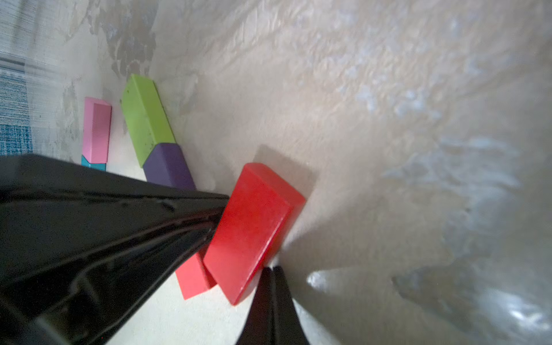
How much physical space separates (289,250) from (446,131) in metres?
0.075

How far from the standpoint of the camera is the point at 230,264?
94 mm

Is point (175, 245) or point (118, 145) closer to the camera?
point (175, 245)

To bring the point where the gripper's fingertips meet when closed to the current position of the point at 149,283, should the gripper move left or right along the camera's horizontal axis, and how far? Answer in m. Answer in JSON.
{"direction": "left", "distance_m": 0.058}

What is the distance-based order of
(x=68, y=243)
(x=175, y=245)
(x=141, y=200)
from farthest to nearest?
1. (x=175, y=245)
2. (x=141, y=200)
3. (x=68, y=243)

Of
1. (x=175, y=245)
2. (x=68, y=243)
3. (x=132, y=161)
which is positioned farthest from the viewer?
(x=132, y=161)

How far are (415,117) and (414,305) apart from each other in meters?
0.061

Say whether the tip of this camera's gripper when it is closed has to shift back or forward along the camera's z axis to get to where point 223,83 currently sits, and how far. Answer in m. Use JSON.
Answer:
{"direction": "forward", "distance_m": 0.018}

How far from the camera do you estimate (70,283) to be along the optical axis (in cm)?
6.1

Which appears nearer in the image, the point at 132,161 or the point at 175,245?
the point at 175,245

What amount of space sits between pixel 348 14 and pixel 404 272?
0.303ft

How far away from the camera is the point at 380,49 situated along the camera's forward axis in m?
0.070

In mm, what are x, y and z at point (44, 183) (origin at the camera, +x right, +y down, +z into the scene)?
(-75, 4, 64)

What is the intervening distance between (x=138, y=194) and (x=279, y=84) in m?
0.077

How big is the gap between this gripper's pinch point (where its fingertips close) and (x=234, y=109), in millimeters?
87

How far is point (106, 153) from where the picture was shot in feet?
0.700

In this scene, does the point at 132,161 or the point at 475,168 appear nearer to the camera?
the point at 475,168

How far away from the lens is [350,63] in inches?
2.97

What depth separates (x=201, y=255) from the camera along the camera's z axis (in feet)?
0.367

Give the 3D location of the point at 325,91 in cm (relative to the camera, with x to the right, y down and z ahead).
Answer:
(2.2, -3.1, 8.1)

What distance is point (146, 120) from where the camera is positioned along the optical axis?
13.5cm

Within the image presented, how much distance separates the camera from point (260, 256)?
83 mm

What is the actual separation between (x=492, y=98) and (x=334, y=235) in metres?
0.064

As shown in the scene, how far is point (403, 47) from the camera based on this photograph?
0.066 metres

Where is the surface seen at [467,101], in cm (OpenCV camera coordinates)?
(5.9, -2.0, 5.8)

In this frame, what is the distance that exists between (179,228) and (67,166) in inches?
1.82

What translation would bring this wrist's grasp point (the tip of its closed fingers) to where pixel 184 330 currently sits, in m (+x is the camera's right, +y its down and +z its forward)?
(-0.069, 0.064, 0.054)
